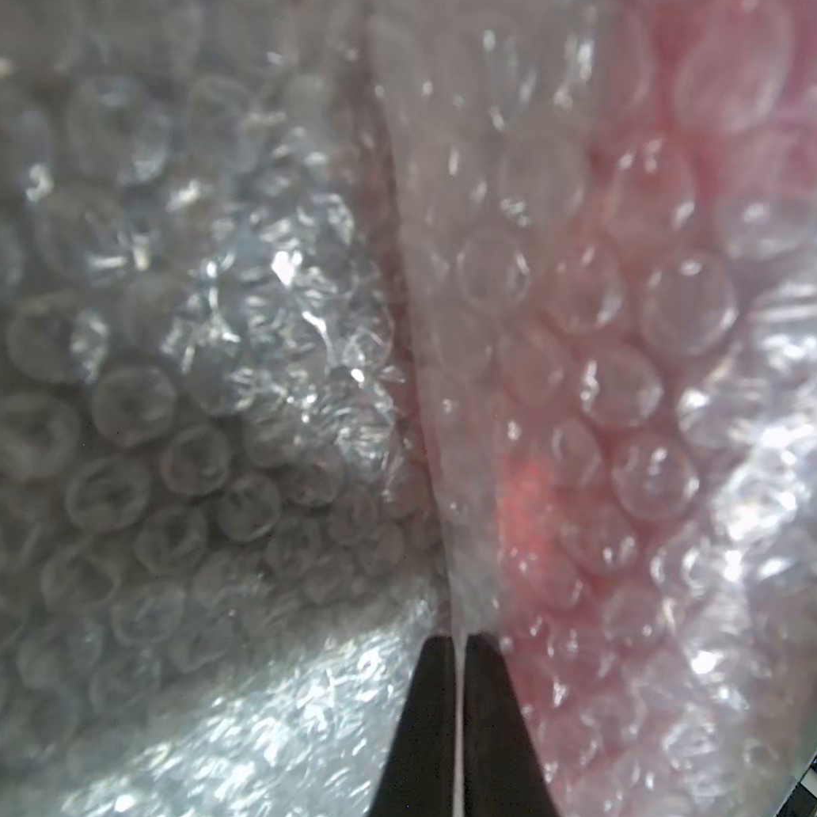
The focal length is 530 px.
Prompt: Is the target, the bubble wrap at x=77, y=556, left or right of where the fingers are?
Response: left

